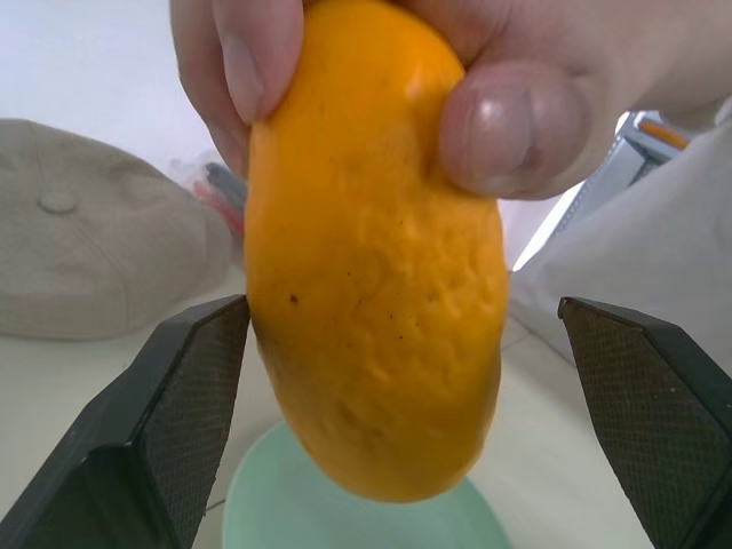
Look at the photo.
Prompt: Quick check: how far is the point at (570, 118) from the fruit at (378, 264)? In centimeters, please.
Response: about 3.9 cm

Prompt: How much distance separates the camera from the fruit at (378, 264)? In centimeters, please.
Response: about 7.2 cm

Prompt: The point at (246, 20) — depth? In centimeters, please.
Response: about 6.7 cm

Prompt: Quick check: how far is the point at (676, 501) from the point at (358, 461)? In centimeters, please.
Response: about 5.2 cm

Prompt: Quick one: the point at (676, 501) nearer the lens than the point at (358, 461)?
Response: yes

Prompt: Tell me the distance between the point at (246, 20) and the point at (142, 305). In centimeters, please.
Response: about 32.7 cm

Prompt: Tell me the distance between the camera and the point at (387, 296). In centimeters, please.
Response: about 7.4 cm

